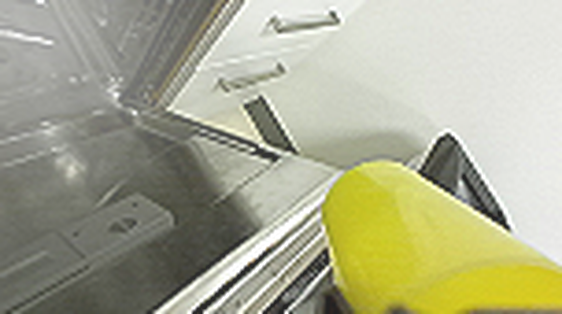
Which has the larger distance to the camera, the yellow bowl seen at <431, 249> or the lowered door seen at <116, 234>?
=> lowered door
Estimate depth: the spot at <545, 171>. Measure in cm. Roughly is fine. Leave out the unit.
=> 81
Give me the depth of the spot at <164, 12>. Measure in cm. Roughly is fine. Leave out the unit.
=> 63
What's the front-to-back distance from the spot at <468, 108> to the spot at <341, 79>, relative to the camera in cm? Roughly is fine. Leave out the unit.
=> 18
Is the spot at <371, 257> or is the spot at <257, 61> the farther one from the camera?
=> spot at <257, 61>
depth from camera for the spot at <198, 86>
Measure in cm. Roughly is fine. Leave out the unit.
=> 81
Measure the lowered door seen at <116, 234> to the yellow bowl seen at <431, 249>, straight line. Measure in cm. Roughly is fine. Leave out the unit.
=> 35
